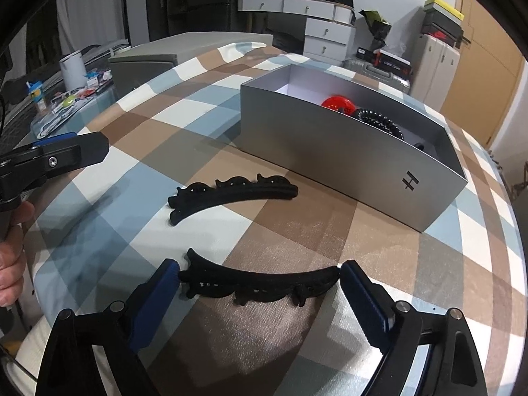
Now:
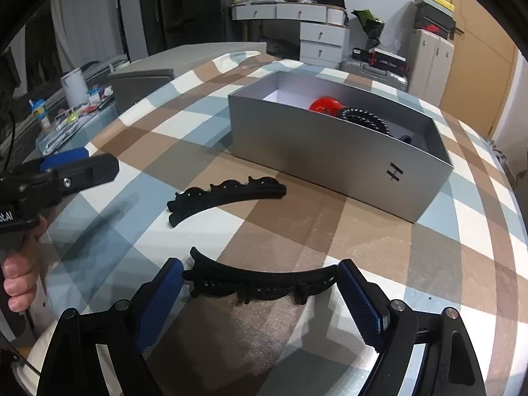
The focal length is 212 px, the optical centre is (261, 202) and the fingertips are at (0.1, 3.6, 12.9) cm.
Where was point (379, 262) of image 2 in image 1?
[388, 272]
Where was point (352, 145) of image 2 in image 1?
[365, 148]
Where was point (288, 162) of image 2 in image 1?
[299, 161]
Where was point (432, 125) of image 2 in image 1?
[443, 134]
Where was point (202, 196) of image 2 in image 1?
[207, 192]
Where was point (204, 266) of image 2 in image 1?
[201, 267]
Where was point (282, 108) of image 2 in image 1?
[297, 102]
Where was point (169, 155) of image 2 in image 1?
[170, 145]
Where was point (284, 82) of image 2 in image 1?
[296, 76]
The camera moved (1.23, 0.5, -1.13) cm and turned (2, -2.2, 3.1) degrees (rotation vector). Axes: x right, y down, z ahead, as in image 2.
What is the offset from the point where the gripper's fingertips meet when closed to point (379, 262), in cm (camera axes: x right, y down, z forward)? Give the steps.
Match in image 1: (388, 272)
Lens distortion: too large to triangulate
Depth ≈ 12.7 cm
Right of the camera ≈ 8.2 cm
Down from the camera ≈ 4.2 cm
From the fingertips = (right, down, depth) − fingertips = (8.2, 4.2, 12.7) − (0.1, 3.6, 12.9) = (8.1, 0.6, -0.2) cm
Between the fingers? no
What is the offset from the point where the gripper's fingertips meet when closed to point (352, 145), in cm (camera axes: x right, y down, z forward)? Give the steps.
Match in image 1: (365, 148)
Lens distortion: too large to triangulate
Depth ≈ 13.4 cm
Right of the camera ≈ 6.3 cm
Down from the camera ≈ -3.9 cm
From the fingertips = (right, down, depth) − fingertips = (6.3, -3.9, 13.4) − (0.1, 3.6, 12.9) = (6.2, -7.5, 0.5) cm
Between the fingers? no
